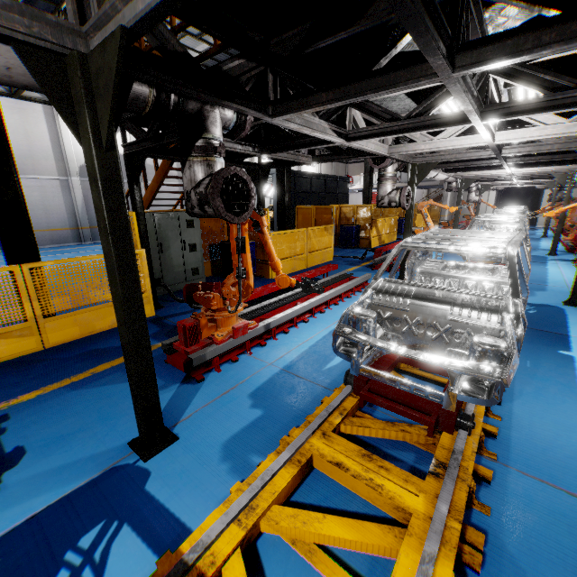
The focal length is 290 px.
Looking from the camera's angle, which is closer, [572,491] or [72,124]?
[72,124]

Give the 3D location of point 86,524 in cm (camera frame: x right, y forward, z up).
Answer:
(-158, 226, -184)

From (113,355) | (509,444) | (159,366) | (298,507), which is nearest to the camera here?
(298,507)

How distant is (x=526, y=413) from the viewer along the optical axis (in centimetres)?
336

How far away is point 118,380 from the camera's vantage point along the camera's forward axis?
4.09m

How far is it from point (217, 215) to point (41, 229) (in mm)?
20154

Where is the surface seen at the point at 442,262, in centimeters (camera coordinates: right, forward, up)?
(328, 616, 55)

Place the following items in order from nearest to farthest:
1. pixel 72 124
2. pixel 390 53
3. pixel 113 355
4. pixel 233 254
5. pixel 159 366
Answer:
pixel 72 124
pixel 390 53
pixel 233 254
pixel 159 366
pixel 113 355

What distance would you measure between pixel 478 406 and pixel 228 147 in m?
5.74

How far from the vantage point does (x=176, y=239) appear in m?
8.04

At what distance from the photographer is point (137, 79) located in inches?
95.2

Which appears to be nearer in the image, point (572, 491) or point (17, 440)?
point (572, 491)

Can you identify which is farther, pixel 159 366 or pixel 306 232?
pixel 306 232

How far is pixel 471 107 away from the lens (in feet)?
10.8

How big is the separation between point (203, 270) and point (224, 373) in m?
5.30

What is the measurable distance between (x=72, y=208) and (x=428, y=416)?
887 inches

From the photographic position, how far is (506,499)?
2.39m

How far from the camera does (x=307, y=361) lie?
4535mm

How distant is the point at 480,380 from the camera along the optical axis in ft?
8.73

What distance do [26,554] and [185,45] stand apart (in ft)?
55.2

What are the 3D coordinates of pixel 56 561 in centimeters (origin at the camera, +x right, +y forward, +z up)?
(-163, 202, -191)

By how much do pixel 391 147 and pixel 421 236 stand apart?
2.90 meters

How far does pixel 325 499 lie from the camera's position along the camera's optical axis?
2.42 m
